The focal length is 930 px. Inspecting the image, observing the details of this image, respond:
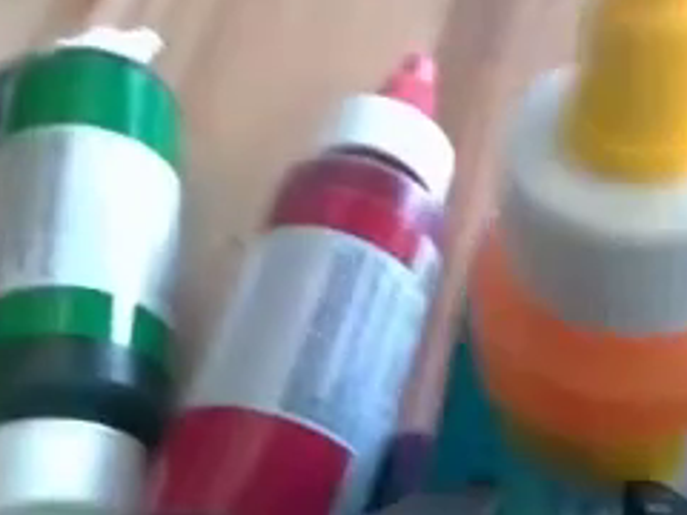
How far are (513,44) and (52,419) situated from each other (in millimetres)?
147

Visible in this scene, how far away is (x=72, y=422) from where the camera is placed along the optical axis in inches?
5.91

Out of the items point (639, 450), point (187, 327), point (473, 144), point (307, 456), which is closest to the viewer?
point (639, 450)

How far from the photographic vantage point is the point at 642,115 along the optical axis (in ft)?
0.270

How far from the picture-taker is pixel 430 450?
15.9cm

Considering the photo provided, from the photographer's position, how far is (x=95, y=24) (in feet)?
0.819

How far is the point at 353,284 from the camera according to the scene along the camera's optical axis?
0.159 meters

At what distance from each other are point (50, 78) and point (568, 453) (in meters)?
0.136

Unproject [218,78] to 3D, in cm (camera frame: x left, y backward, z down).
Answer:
(2.9, -23.6, -4.2)

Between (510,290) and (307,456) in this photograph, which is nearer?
(510,290)

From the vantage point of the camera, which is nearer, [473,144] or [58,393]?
[58,393]

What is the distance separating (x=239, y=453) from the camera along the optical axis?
0.140 meters

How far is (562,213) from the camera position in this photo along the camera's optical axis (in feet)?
0.281

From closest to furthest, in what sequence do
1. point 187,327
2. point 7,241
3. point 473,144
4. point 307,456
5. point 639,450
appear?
point 639,450, point 307,456, point 7,241, point 187,327, point 473,144

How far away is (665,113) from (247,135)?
152mm

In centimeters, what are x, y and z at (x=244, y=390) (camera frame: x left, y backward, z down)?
(1.5, -14.7, 2.1)

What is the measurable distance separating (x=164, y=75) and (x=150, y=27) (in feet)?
0.059

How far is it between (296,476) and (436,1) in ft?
0.496

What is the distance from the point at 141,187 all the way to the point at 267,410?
5.8 centimetres

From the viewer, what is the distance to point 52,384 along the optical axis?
15.2cm

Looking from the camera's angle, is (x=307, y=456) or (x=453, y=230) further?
(x=453, y=230)

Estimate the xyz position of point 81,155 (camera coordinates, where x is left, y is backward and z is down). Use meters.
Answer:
(0.047, -0.181, -0.018)

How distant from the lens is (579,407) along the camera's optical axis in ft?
0.306
